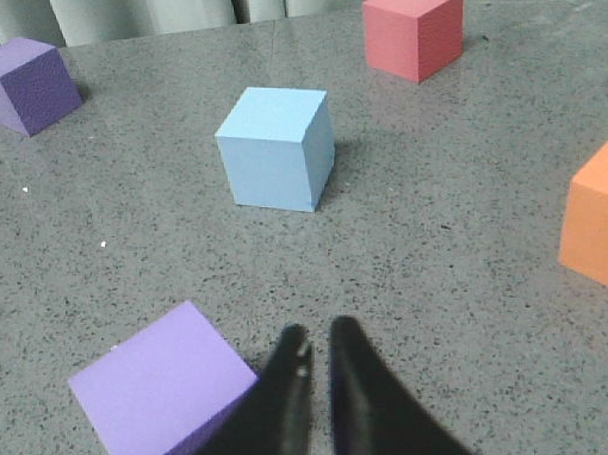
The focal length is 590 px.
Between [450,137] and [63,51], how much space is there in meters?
0.46

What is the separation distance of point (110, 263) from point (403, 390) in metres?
0.34

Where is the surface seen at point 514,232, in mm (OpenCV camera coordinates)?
(129, 3, 360)

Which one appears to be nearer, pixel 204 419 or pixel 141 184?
pixel 204 419

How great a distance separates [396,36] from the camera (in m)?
0.49

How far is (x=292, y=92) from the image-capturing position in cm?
40.6

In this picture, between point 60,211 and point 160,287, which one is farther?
point 60,211

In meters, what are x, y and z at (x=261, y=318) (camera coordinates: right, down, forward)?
(-0.024, 0.052, 0.341)

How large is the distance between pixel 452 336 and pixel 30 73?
1.364ft

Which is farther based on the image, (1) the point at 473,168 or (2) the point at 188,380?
(1) the point at 473,168

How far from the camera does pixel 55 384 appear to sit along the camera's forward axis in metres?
0.33

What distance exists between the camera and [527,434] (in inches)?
10.65

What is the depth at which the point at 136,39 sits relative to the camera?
2.154 ft

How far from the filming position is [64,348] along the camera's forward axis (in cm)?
34.8

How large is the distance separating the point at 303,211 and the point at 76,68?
357mm

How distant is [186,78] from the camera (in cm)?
57.3

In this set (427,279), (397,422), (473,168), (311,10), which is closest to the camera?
(397,422)

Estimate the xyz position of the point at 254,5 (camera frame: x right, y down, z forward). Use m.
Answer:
(-0.054, -0.245, 0.641)

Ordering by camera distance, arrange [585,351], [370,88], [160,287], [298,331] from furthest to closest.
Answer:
[370,88] → [160,287] → [585,351] → [298,331]

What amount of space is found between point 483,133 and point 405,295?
167 mm

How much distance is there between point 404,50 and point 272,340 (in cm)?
28.8

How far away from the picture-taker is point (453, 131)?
1.465 feet

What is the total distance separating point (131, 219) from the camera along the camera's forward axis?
0.42 meters
